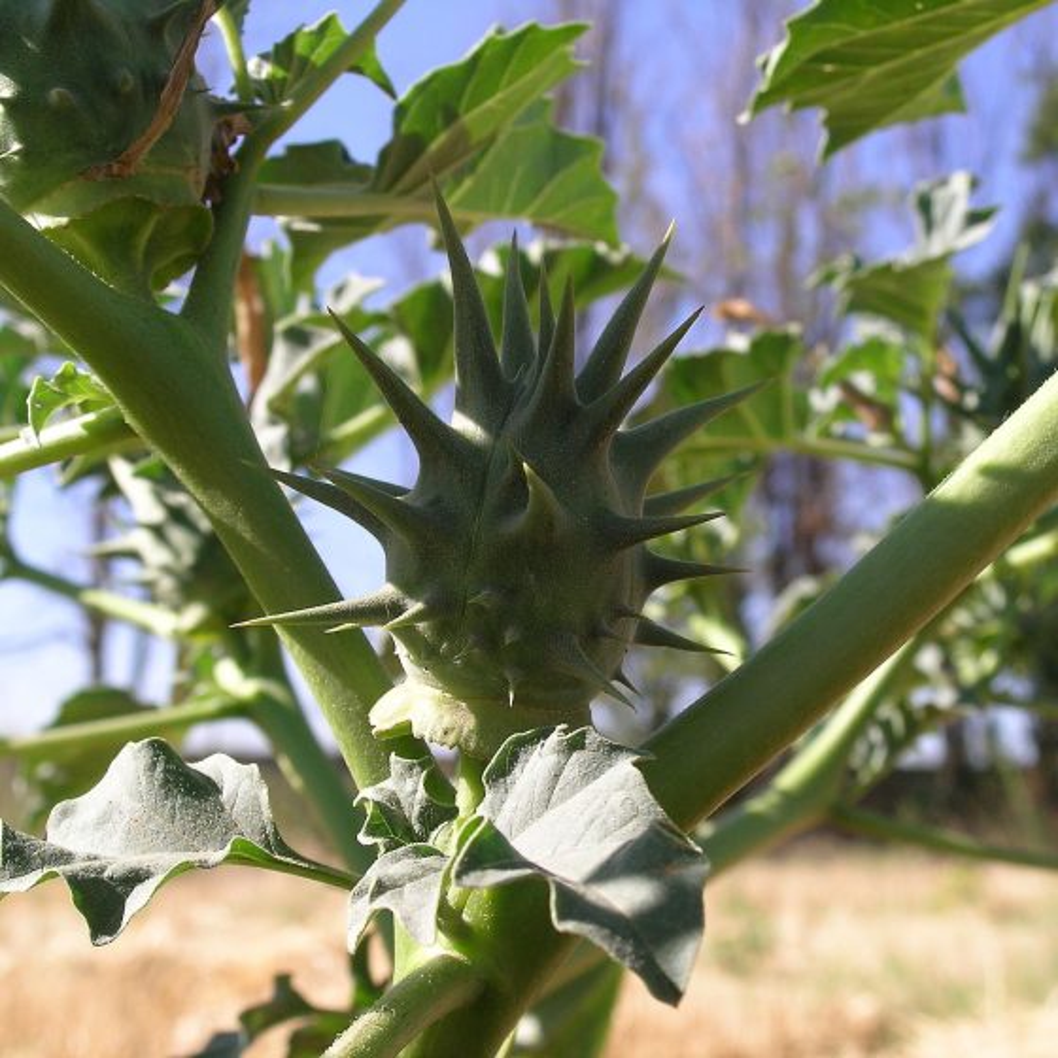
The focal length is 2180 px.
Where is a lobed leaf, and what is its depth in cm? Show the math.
Position in the image: (454, 157)
Edge pixels: (265, 210), (597, 142)
Apparent size = √((597 − 265)² + (210 − 142)²) = 339 px
Real size ≈ 5.3 cm
Depth = focal length × real size / apparent size = 2180 × 5.3 / 339 = 34.1 cm
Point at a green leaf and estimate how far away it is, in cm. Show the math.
Position in the image: (592, 851)
Edge pixels: (497, 754), (694, 962)
Apparent size = √((694 − 497)² + (962 − 754)²) = 286 px
Real size ≈ 3.0 cm
Depth = focal length × real size / apparent size = 2180 × 3.0 / 286 = 22.9 cm
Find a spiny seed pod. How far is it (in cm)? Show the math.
Position in the image: (518, 520)
Edge pixels: (461, 747), (665, 240)
Apparent size = √((665 − 461)² + (747 − 240)²) = 547 px
Real size ≈ 6.5 cm
Depth = focal length × real size / apparent size = 2180 × 6.5 / 547 = 25.9 cm
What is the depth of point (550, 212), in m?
0.397
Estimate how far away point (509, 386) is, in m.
0.267
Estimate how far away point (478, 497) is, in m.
0.261
